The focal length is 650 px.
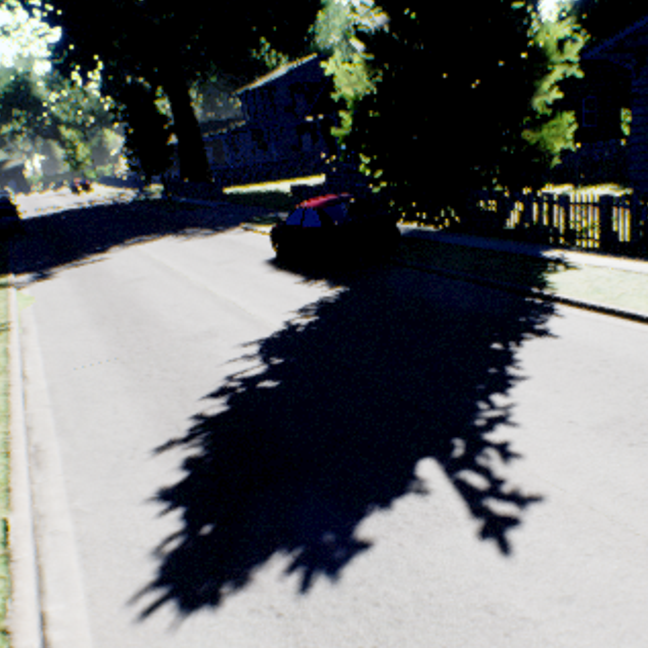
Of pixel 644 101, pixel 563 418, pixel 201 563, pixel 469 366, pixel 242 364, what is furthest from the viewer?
pixel 644 101

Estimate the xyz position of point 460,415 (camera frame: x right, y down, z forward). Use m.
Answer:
(1.66, 1.12, 7.60)

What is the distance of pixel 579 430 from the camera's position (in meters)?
6.76

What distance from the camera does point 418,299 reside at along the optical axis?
13289 millimetres

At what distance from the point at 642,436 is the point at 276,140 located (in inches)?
2483

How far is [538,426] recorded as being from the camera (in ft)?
23.0

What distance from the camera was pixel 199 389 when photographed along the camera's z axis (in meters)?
9.99

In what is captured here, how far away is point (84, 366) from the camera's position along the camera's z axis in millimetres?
12560

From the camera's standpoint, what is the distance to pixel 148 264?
899 inches

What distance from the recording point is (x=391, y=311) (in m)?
12.6

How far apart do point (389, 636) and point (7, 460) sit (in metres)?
5.79

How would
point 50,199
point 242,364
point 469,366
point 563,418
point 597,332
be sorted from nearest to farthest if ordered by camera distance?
point 563,418 → point 469,366 → point 597,332 → point 242,364 → point 50,199

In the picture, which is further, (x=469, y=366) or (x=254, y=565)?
(x=469, y=366)

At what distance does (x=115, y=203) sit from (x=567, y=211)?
49.7 m

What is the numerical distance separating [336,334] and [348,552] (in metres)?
6.57

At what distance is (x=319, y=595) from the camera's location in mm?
4894

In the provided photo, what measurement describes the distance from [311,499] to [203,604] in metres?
1.57

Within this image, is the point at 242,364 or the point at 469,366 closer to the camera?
the point at 469,366

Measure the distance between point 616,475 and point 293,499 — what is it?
3123mm

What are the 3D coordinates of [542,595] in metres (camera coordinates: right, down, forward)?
(1.60, 1.98, 4.42)

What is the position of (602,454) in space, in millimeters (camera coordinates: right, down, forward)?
(2801, 1322, 6179)

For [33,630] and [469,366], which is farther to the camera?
[469,366]

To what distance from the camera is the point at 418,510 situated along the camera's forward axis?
19.0ft
